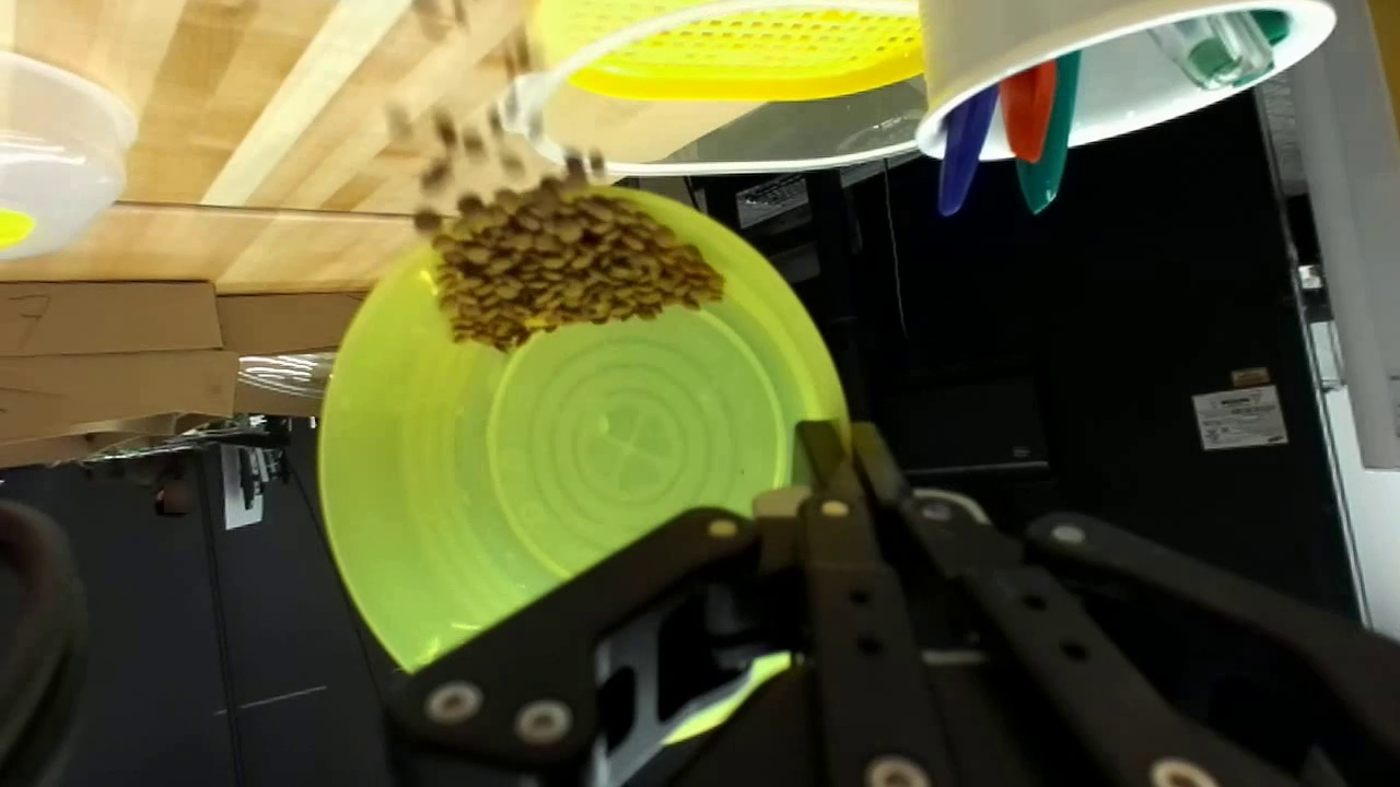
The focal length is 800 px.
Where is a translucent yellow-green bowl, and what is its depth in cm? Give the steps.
Position in the image: (508, 460)
Endpoints: (323, 503), (786, 284)
Size in pixels = √((786 − 323)² + (503 − 284)²) = 512 px
Physical size ≈ 11.9 cm
Distance from the camera = focal length × physical size / size in pixels = 800 × 11.9 / 512 = 18.6 cm
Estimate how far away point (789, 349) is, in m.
0.192
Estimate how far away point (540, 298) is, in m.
0.193
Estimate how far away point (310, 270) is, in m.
0.794
